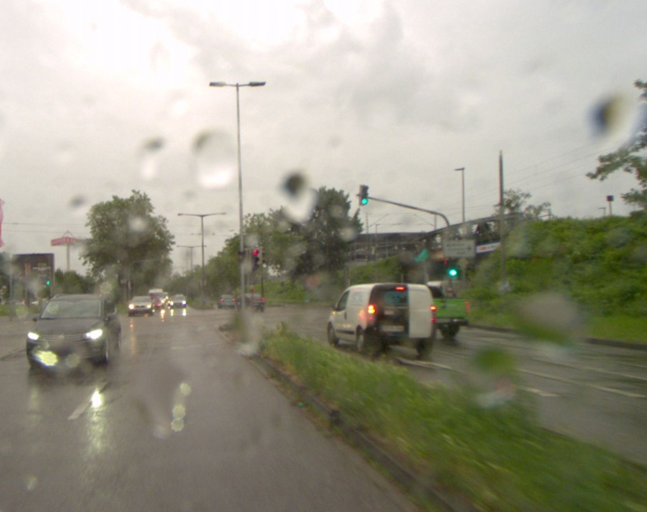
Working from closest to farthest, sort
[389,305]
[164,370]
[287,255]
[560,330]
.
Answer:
[164,370]
[389,305]
[560,330]
[287,255]

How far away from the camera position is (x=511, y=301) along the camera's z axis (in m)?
33.2

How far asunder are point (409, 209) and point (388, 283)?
162ft

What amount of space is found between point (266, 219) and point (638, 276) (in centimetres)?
4937

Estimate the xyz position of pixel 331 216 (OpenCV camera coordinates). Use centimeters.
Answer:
(-25, -558, 8160)

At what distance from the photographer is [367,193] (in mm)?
24985

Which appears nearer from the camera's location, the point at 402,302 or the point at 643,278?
the point at 402,302

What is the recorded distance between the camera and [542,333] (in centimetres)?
2240

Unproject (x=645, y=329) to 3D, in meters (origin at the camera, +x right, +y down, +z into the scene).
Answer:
(10.51, 2.70, 22.52)

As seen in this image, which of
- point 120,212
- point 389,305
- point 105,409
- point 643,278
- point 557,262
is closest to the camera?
point 105,409

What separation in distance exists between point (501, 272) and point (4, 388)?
40.6 m

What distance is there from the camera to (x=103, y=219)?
56606 millimetres

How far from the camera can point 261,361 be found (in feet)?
36.9

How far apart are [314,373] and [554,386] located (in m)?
5.07

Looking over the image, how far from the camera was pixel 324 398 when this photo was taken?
22.9ft

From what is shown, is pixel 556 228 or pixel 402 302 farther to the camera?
pixel 556 228

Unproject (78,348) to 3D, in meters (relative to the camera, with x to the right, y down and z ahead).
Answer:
(-5.26, 1.94, 10.58)

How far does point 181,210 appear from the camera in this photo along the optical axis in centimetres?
5563

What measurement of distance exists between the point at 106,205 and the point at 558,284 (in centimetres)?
4307

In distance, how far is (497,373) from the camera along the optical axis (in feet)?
41.1

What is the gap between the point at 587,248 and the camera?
1529 inches

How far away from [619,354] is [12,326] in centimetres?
2404

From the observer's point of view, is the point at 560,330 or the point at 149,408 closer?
the point at 149,408
